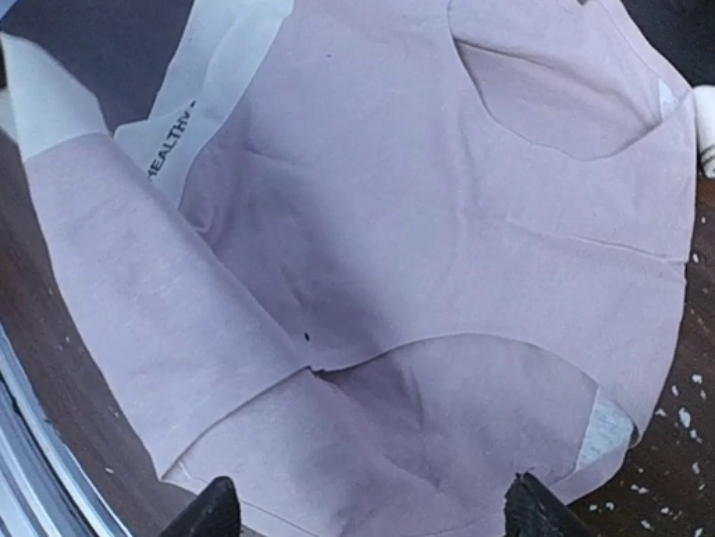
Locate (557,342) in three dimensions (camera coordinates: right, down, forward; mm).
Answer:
(70, 27, 155)

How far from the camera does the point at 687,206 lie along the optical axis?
0.478 feet

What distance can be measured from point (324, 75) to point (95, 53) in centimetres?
18.8

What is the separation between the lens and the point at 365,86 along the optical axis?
0.202m

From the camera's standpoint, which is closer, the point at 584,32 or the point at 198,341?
the point at 198,341

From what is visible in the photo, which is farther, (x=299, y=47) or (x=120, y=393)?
(x=299, y=47)

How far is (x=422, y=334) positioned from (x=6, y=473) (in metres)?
0.241

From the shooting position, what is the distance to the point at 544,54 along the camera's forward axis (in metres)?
0.182

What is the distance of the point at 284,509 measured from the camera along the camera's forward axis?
0.411 ft

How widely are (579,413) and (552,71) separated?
0.469ft

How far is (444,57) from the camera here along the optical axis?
0.194m

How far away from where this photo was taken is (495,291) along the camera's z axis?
16.6 centimetres

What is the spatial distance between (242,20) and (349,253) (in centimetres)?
15.5

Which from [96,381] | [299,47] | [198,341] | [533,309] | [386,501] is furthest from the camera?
[299,47]

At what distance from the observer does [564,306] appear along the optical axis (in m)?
0.158

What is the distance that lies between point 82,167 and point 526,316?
5.91 inches

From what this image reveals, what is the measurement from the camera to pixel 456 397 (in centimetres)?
15.9

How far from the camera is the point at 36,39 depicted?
0.306 m

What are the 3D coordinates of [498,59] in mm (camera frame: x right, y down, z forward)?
(64, -95, 193)

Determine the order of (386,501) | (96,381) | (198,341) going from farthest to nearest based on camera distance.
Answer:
(96,381) > (386,501) > (198,341)

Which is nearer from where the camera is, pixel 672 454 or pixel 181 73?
pixel 672 454

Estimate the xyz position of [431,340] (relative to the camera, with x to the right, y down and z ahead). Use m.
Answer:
(0.027, 0.026, 0.167)

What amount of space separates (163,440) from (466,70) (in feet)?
0.616
